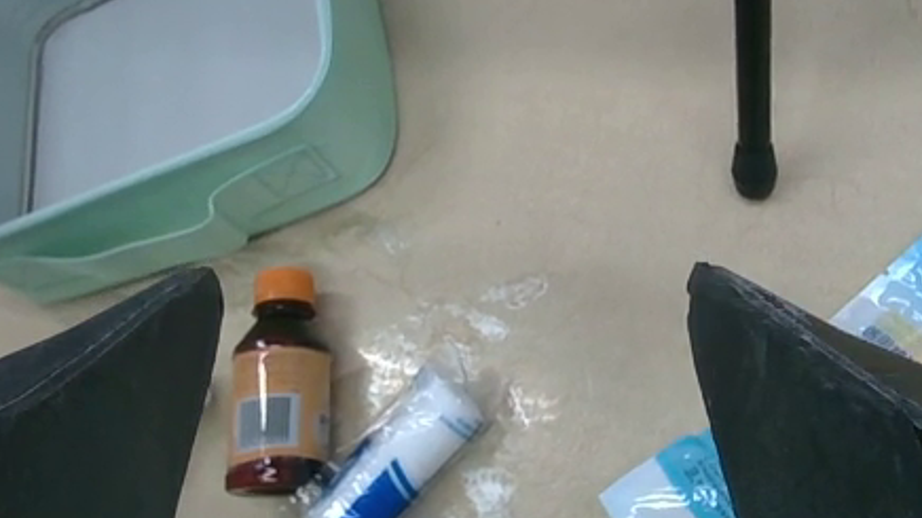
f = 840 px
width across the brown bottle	0.04 m
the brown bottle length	0.10 m
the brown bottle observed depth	0.36 m
